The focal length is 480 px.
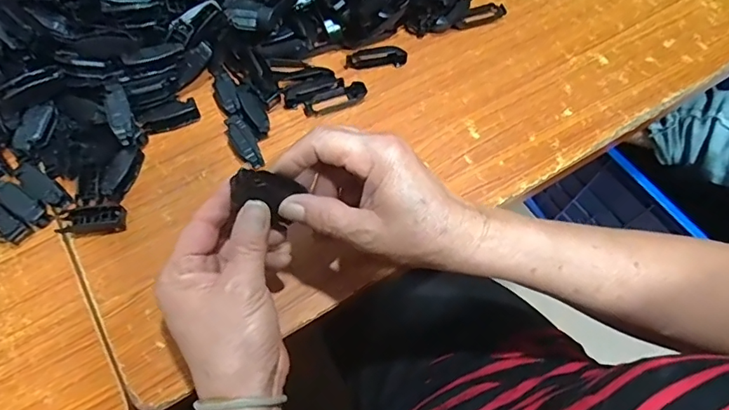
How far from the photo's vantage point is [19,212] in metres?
0.37

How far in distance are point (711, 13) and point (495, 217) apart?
0.39 metres

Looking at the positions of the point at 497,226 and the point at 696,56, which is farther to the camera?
the point at 696,56

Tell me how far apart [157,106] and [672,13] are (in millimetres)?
507

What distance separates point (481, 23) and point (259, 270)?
0.34 metres

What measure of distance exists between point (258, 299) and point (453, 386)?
0.18 metres

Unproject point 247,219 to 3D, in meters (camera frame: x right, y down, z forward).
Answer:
(-0.072, 0.009, 0.297)

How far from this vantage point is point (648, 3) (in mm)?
497

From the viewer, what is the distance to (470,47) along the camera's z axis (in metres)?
0.47

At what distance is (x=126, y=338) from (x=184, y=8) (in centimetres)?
29.5

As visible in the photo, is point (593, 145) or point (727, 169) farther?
point (727, 169)

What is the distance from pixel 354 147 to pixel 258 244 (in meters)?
0.09

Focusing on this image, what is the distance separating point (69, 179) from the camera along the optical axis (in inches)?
15.59

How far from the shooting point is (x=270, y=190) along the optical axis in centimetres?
30.7

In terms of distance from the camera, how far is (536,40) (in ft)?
1.56

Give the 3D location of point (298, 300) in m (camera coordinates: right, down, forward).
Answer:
(-0.049, 0.072, 0.363)

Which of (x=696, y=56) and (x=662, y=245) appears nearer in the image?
(x=662, y=245)

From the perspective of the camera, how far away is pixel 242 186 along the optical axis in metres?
0.30

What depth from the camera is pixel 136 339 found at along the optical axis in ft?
1.14

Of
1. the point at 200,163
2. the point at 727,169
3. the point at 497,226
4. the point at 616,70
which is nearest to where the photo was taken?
the point at 497,226

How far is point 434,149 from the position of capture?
0.42 meters

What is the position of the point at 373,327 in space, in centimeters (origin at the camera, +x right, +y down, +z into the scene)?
(1.0, 13.3, 52.5)

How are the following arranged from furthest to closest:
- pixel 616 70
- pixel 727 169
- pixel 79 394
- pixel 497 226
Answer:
pixel 727 169 > pixel 616 70 > pixel 79 394 > pixel 497 226
